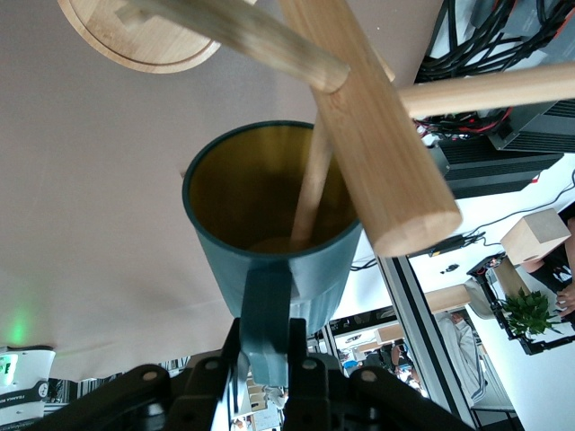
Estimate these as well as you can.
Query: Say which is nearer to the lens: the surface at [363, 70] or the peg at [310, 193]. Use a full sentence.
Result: Comparing how far the surface at [363, 70] and the peg at [310, 193] are from the camera, the nearer is the surface at [363, 70].
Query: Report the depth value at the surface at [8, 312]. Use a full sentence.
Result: Measured from the camera, the surface at [8, 312] is 756 millimeters away.
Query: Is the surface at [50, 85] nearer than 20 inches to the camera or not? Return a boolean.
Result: True
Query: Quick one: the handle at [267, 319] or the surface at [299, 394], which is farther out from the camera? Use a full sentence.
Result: Between the surface at [299, 394] and the handle at [267, 319], the one lying at greater depth is the handle at [267, 319].
